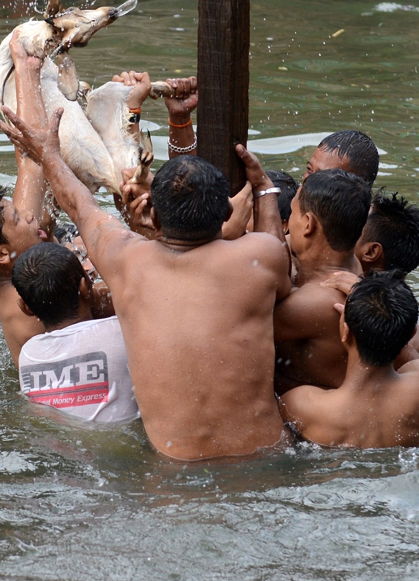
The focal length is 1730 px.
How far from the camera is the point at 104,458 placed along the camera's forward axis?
23.8 feet

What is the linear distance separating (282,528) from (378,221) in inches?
106

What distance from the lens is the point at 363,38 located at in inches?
808

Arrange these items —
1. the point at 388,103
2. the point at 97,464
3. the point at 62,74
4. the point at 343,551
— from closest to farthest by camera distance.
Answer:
the point at 343,551 → the point at 97,464 → the point at 62,74 → the point at 388,103

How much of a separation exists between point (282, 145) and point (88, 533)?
31.0 ft

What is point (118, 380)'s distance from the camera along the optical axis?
7604 millimetres

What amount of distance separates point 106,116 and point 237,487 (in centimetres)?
263

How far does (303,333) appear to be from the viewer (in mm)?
7241

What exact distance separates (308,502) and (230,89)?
187 cm

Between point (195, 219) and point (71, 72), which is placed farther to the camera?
point (71, 72)

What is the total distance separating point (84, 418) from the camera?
7.70 meters

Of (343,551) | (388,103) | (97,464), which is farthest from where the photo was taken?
(388,103)

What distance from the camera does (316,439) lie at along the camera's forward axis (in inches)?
278

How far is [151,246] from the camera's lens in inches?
264

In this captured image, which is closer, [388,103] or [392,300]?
[392,300]

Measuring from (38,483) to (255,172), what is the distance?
166 centimetres

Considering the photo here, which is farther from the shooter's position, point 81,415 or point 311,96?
point 311,96

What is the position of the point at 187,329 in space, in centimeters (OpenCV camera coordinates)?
(-8, 14, 647)

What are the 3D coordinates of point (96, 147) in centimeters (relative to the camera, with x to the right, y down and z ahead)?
(-55, -69, 836)

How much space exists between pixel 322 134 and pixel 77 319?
7.52 meters

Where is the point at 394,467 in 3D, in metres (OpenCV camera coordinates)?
(0.72, 0.69, 6.78)

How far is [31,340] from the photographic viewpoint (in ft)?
26.4

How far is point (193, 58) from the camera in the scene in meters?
18.7
